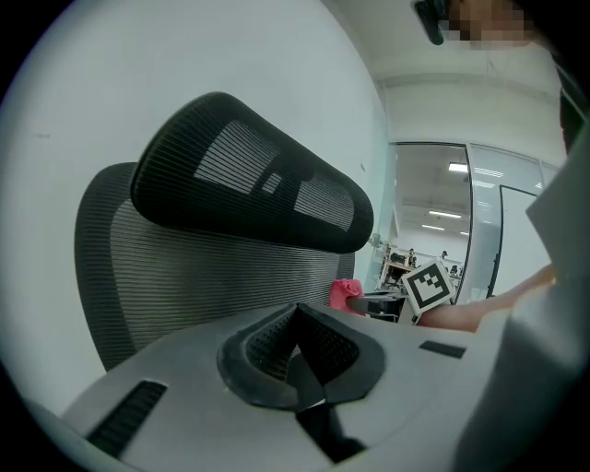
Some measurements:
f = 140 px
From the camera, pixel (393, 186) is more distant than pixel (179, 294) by 109 cm.
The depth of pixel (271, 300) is 21 cm.
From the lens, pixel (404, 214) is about 516 cm away.
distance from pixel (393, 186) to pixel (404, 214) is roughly 547 cm
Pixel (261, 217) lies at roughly 18 cm from the camera.
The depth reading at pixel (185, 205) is 11 cm.
